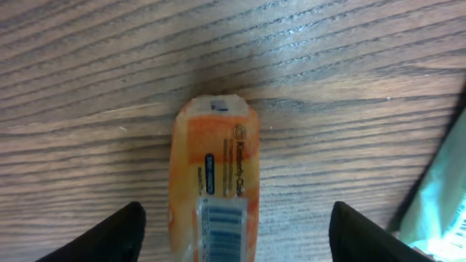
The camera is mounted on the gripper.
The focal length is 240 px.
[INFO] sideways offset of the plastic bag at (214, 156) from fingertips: 0.5 centimetres to the left
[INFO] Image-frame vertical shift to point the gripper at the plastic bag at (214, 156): up
